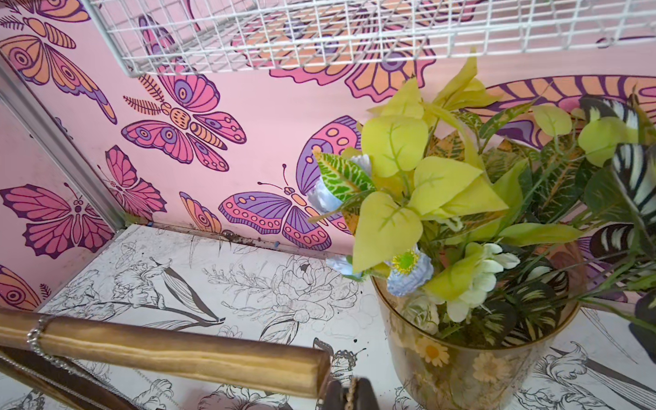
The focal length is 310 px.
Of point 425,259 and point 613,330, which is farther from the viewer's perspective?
point 613,330

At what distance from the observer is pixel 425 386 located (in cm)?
27.3

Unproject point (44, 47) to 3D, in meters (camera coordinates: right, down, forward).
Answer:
(-0.408, -0.211, 0.490)

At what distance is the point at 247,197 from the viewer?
1.734 feet

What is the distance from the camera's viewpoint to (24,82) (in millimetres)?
556

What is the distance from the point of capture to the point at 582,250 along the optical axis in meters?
0.216

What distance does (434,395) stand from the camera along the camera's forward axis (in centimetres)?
27.7

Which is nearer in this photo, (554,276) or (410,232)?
(410,232)

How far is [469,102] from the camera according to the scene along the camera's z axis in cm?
27.3

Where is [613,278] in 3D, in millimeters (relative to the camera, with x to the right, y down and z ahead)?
(180, 43, 181)

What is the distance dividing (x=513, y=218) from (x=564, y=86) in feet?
0.390

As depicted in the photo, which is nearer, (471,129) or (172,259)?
(471,129)

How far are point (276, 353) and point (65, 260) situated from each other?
2.373 ft

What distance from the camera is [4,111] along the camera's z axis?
0.558m

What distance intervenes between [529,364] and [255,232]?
0.464 metres

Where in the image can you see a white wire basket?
(343, 11)

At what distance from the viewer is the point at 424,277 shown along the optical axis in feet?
0.633

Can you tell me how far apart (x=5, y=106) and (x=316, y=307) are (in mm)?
604
